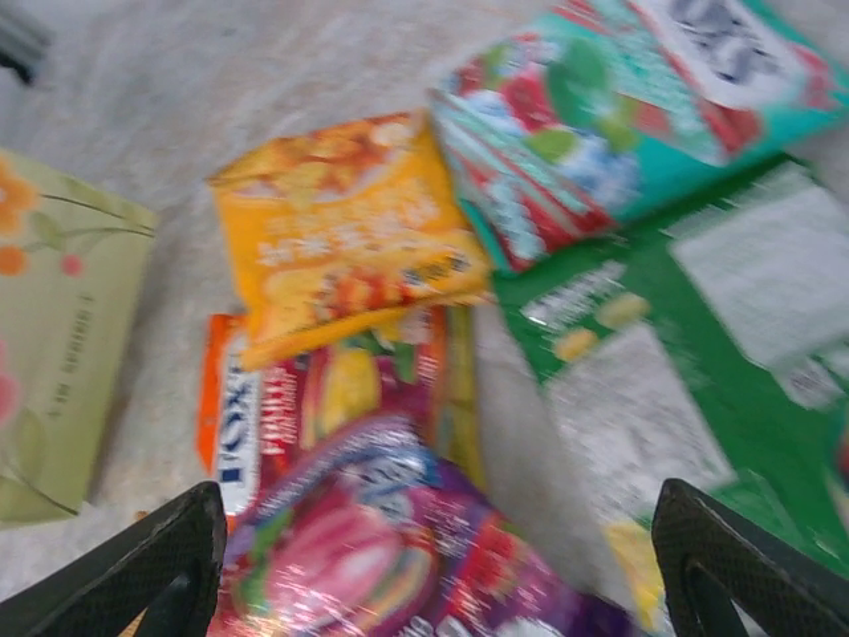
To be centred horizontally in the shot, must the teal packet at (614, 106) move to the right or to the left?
Left.
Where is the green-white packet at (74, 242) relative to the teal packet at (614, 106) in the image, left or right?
Left.
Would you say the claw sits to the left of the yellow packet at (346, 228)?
Nope.
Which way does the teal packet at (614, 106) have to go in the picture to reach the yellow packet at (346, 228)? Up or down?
Down.
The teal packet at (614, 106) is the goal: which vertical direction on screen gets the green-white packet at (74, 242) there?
Up.
